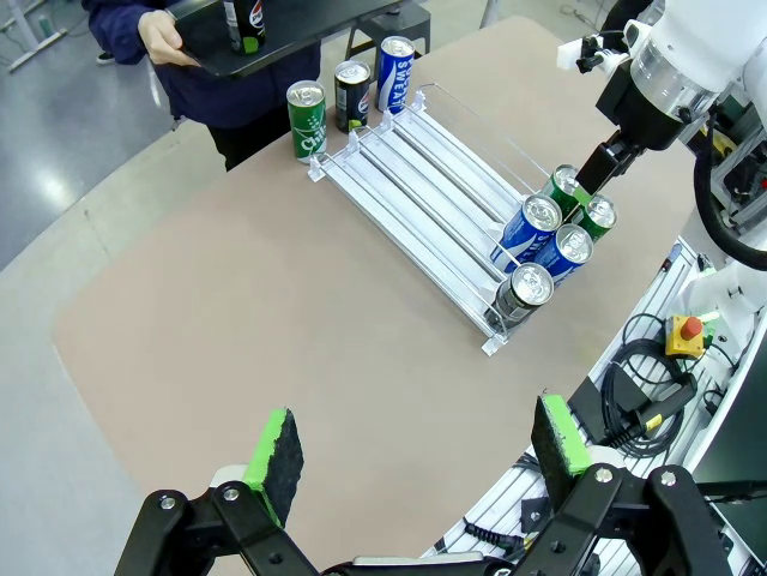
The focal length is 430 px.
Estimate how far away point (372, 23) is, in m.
1.51
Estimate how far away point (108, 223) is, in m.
1.54
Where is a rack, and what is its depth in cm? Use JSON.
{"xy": [433, 174], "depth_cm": 66.2}
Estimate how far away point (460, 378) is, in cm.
56.4
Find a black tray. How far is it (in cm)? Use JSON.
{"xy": [296, 23], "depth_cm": 57.7}
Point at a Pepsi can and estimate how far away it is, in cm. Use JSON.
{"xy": [536, 221], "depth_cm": 49.1}
